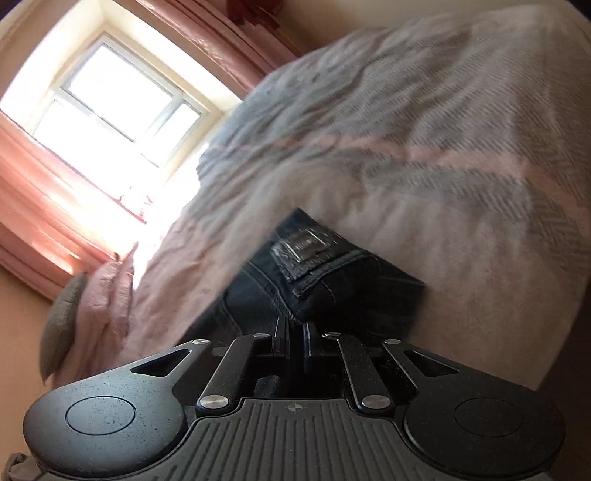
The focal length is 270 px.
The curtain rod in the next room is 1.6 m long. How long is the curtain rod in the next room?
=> The curtain rod in the next room is 1.6 m long.
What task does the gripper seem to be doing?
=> Handling clothing on a bed
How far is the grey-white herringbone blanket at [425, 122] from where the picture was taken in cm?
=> Depth: 27.5 centimetres.
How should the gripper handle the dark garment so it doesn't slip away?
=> Pinch a thick fold of the fabric firmly and lift it slowly.
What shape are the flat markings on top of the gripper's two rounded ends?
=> The markings are round, like thin circles or ovals.
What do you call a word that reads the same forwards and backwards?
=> A palindrome
